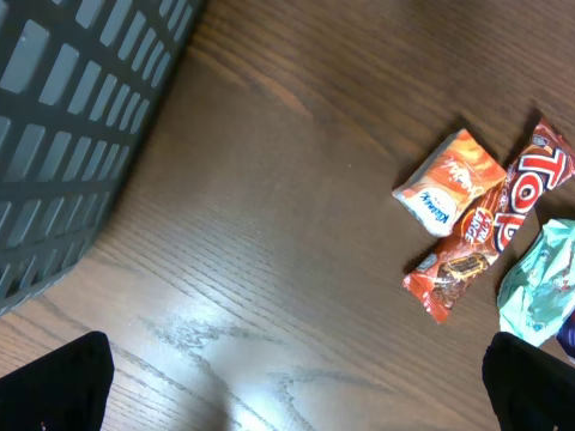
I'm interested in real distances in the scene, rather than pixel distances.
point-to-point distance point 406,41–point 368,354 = 27 centimetres.
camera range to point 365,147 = 33 centimetres.
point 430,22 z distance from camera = 32 centimetres.
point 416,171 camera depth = 31 centimetres.
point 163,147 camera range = 33 centimetres.
